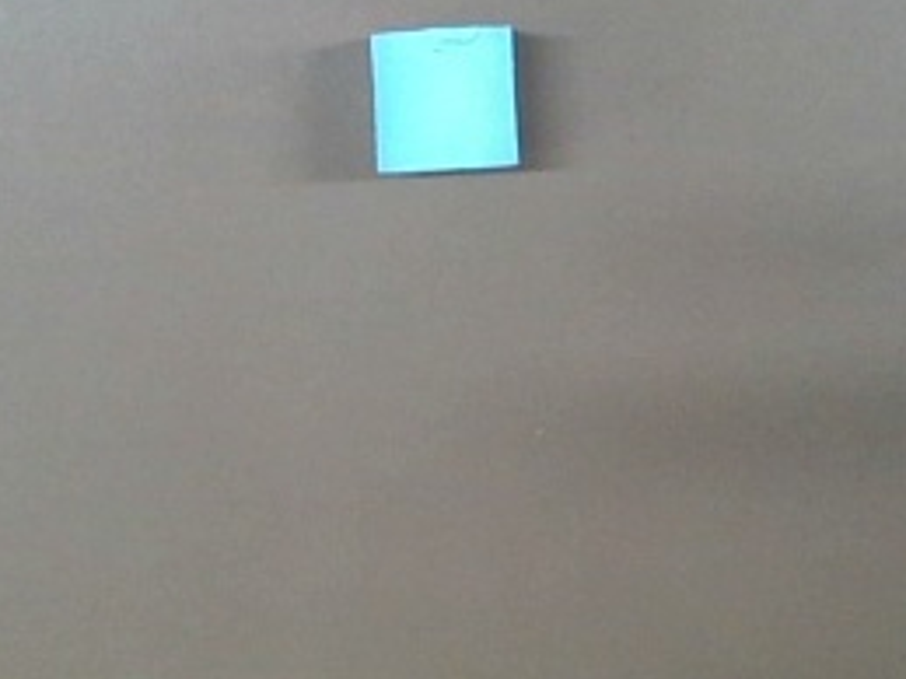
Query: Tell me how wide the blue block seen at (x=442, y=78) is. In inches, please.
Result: 2.4 in
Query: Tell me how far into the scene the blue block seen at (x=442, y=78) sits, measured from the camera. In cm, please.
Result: 58.3 cm
